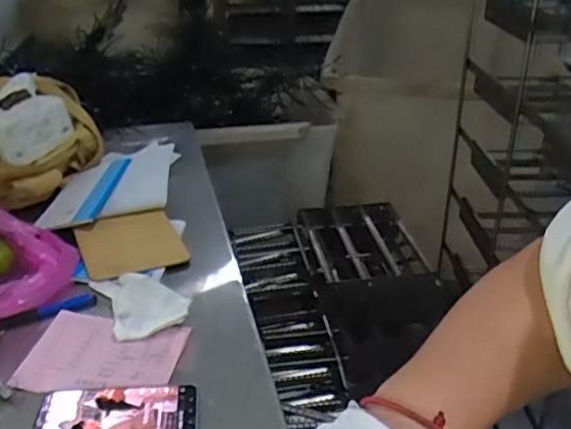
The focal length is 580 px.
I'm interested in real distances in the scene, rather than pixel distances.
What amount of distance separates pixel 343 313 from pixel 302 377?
172 mm

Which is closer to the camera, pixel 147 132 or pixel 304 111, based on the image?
pixel 147 132

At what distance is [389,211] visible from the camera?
1511 mm

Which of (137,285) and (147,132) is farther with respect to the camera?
(147,132)

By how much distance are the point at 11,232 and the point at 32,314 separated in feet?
0.484

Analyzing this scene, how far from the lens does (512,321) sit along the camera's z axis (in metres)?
0.365

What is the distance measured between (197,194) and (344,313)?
439 mm

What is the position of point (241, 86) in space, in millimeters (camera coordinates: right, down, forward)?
(-122, -353, 1611)

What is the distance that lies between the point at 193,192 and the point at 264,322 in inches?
15.54

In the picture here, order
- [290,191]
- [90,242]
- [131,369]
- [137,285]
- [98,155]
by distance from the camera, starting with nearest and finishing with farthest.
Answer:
[131,369], [137,285], [90,242], [98,155], [290,191]

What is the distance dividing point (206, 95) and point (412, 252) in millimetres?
699

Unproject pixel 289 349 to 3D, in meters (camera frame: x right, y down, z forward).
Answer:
(0.009, 0.308, 1.332)

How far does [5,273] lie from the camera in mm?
799

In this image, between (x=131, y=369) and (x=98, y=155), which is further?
(x=98, y=155)

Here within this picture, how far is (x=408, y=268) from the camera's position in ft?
4.861

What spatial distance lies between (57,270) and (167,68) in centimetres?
92.2

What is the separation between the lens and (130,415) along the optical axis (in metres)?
0.583

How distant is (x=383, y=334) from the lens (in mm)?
1339

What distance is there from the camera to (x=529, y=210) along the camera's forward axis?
4.407 feet

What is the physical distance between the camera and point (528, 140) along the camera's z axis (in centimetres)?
125.9

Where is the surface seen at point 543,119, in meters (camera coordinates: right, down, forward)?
(0.514, -0.189, 1.176)

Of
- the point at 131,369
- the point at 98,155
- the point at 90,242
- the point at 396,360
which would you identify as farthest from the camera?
the point at 396,360

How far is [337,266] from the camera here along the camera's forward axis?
4.507ft
